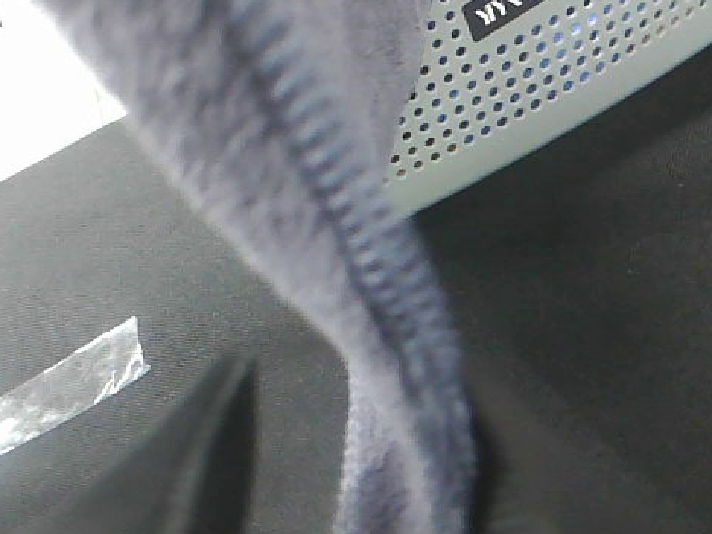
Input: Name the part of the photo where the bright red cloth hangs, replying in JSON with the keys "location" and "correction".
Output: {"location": "from the top left down to the bottom centre", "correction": "the cloth is greyish purple, not bright red"}
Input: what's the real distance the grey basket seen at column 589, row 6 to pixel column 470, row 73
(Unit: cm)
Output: Roughly 6.8 centimetres.
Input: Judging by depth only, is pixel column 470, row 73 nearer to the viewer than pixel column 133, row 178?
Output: Yes.
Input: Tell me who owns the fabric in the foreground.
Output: Can't tell from the photo
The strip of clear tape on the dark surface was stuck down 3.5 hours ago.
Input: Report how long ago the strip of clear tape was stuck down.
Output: 3.5 hours ago
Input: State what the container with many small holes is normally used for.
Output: Storing and carrying things
